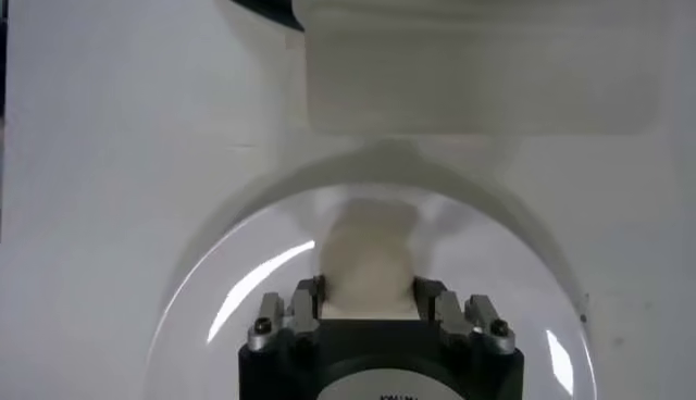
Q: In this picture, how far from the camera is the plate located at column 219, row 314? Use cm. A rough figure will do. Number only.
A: 25
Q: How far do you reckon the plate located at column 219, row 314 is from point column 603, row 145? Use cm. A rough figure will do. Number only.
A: 31
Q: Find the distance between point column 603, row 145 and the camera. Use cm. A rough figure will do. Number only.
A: 26
